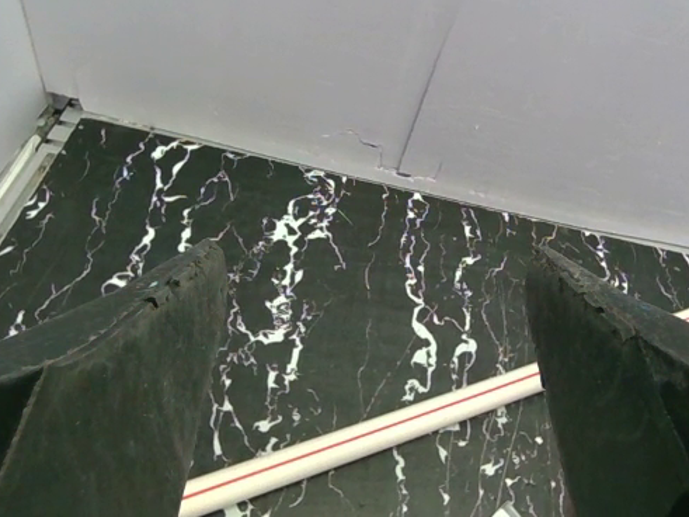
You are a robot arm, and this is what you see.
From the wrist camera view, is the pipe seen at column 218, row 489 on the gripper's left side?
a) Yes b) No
a) Yes
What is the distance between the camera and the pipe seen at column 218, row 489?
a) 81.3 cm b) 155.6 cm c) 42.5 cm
c) 42.5 cm
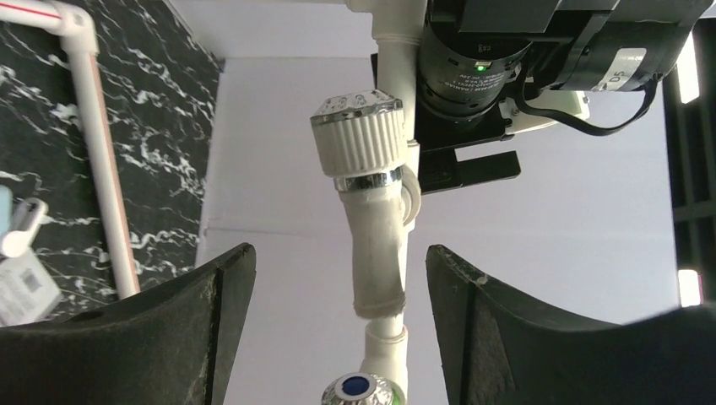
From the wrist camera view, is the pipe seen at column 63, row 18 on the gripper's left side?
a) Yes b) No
a) Yes
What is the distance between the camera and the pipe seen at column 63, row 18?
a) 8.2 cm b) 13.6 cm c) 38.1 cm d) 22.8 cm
c) 38.1 cm
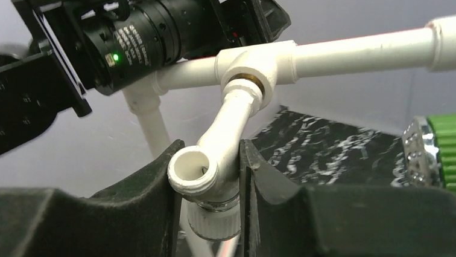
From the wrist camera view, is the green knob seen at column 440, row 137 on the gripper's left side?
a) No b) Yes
a) No
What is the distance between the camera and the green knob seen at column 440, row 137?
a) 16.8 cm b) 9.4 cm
b) 9.4 cm
